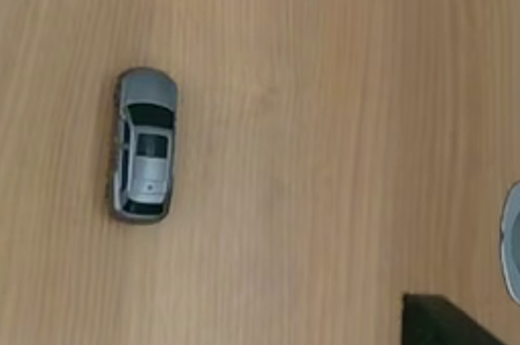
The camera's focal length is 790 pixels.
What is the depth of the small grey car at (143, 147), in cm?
34.5
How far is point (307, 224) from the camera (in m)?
0.378
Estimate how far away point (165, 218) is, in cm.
35.2
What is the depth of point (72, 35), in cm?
35.0
